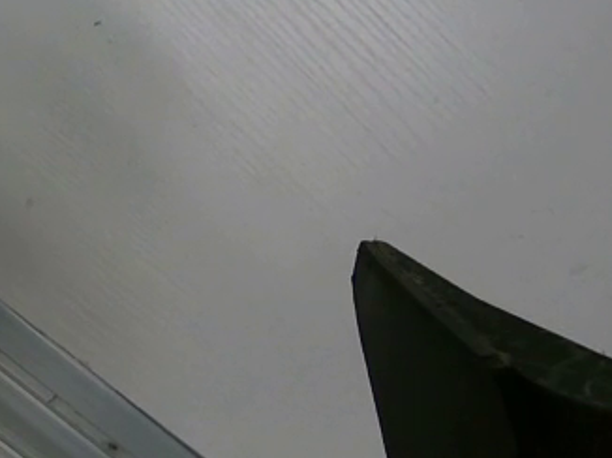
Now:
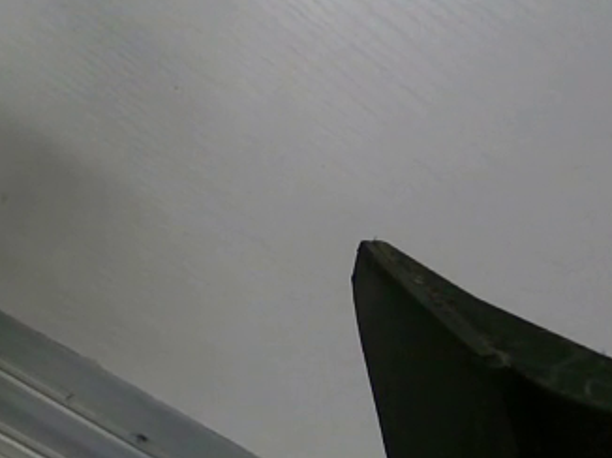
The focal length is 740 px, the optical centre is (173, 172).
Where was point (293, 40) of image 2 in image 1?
[298, 98]
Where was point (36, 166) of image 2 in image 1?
[62, 178]
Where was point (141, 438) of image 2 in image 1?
[112, 446]
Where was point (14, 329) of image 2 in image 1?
[15, 326]
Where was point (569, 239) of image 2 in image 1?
[509, 299]
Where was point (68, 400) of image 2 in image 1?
[53, 401]
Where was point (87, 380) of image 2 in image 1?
[75, 382]
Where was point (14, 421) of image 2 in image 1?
out of view
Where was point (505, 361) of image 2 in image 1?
on the gripper
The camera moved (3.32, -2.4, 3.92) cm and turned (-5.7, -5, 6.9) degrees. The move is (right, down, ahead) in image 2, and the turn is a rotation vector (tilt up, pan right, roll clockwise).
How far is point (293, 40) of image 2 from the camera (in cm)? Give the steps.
Match in image 1: (298, 98)
Lens distortion: small
Without the rotation = (298, 98) rotated by (5.7, 5, -6.9) degrees = (353, 2)
Disparity in x = 353 - 293 = 60 px
Pixels from centre = 353 - 173 = 180 px
Depth = (focal length * move right - pixels from centre * move ahead) / disparity = (740 * 3.32 - 180 * 3.92) / 60 = (2456.8 - 705.6) / 60 = 1751.2 / 60 = 29.2 cm
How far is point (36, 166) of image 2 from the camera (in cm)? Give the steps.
Match in image 1: (62, 178)
Lens distortion: small
Without the rotation = (62, 178) rotated by (5.7, 5, -6.9) degrees = (124, 114)
Disparity in x = 124 - 36 = 88 px
Pixels from centre = 124 - 173 = -49 px
Depth = (focal length * move right - pixels from centre * move ahead) / disparity = (740 * 3.32 - (-49) * 3.92) / 88 = (2456.8 - (-192.08)) / 88 = 2648.88 / 88 = 30.1 cm
